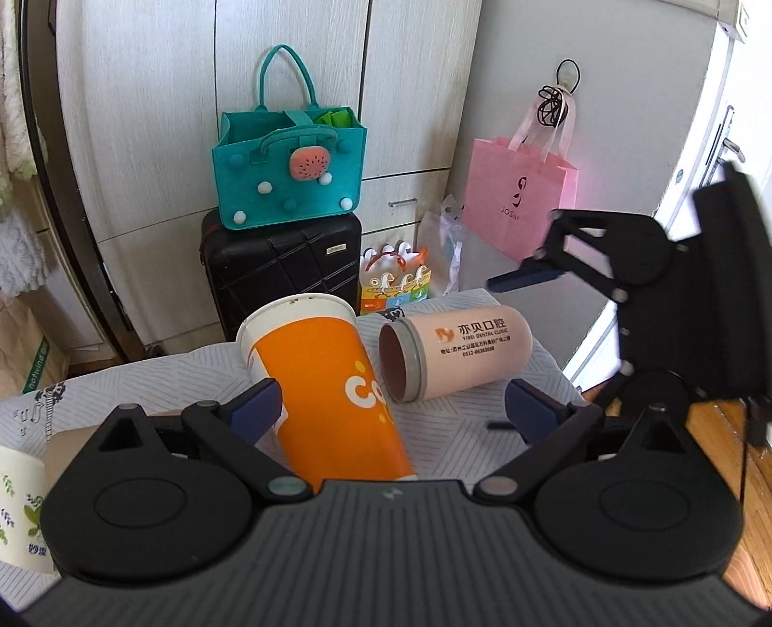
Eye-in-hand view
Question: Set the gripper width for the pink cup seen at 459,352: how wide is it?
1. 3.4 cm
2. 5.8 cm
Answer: 2. 5.8 cm

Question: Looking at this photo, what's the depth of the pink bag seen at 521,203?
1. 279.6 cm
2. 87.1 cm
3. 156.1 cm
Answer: 2. 87.1 cm

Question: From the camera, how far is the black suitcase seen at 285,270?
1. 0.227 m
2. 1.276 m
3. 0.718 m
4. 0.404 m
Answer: 3. 0.718 m

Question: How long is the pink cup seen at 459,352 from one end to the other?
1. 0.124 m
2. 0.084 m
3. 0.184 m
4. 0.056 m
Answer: 1. 0.124 m

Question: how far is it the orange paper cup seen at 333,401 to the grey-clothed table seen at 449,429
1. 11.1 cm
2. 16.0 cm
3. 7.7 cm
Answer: 1. 11.1 cm

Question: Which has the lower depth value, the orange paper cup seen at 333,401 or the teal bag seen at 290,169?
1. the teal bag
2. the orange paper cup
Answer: 2. the orange paper cup

